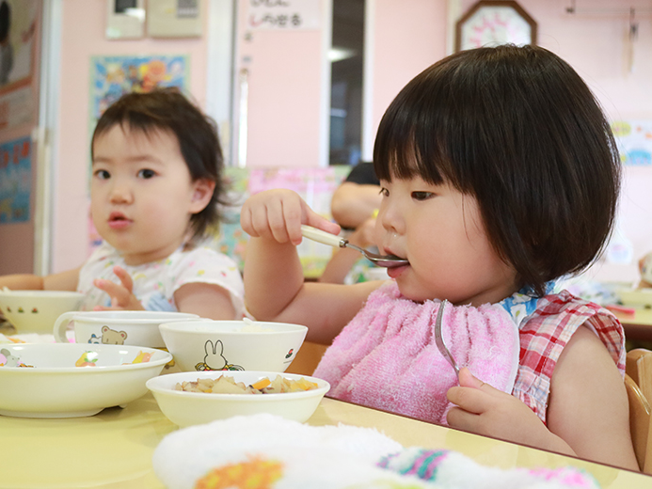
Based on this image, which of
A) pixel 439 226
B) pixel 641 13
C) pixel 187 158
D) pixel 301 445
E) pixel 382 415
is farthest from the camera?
pixel 641 13

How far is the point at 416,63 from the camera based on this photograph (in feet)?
12.8

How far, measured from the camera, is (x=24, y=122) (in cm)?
440

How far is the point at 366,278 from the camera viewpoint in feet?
5.86

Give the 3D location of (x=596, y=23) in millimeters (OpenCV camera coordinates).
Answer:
(1786, -1454, 3883)

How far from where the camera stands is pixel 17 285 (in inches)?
61.1

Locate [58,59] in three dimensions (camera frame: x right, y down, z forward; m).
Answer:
(-1.90, -1.31, 4.16)

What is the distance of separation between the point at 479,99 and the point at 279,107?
3308 millimetres

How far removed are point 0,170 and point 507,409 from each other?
5.11 meters

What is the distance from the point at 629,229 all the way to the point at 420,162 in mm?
3654

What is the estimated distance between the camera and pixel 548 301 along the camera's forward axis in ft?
2.80

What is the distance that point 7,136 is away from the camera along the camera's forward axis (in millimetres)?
4653

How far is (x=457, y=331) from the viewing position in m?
0.80

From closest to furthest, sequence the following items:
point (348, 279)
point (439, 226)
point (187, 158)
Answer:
point (439, 226), point (187, 158), point (348, 279)

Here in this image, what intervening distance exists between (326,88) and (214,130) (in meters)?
2.38

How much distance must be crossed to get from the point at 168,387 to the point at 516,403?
0.36 m

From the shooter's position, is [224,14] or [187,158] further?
[224,14]

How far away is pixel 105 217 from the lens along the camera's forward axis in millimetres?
1406

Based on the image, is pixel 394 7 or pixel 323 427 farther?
pixel 394 7

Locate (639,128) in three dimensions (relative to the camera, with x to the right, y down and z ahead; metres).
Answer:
(2.07, -0.77, 3.90)

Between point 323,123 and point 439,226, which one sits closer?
point 439,226

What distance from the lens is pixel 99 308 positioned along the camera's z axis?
1.01 metres

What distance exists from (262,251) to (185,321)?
31cm
